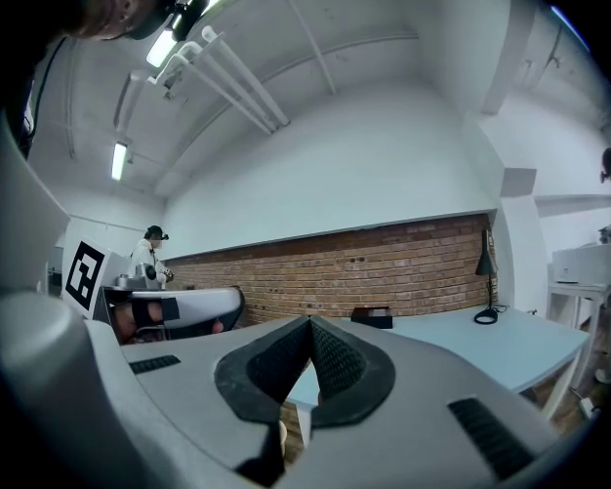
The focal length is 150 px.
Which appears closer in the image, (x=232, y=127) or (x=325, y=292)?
(x=325, y=292)

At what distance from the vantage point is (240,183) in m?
1.619

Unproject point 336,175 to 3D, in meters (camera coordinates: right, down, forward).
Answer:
(0.243, -0.554, 1.093)

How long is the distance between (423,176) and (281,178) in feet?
3.897

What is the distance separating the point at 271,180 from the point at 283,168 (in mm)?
165

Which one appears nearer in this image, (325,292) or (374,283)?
(374,283)

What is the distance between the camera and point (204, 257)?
79.48 inches

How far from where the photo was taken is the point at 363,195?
3.213 ft

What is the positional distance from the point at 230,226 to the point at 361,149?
1.530 m

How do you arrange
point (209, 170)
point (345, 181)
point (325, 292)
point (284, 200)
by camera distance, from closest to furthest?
point (345, 181) < point (325, 292) < point (284, 200) < point (209, 170)

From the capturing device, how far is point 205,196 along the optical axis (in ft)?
6.558

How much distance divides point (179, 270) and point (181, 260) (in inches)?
9.39

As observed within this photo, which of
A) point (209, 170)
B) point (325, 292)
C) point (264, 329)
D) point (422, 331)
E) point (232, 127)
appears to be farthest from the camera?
point (209, 170)

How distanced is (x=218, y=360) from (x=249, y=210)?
5.200ft

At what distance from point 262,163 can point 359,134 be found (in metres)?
1.057

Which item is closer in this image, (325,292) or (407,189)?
(407,189)

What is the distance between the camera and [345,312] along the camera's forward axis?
1055 millimetres

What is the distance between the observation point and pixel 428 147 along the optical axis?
30.62 inches

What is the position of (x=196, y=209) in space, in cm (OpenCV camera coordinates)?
(-179.8, -57.5, 208.9)

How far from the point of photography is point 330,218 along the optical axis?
1.070 metres

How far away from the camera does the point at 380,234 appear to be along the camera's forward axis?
102.2 centimetres

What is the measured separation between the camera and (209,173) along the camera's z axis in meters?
2.083

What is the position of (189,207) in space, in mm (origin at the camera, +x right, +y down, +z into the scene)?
(-2110, -669, 2256)
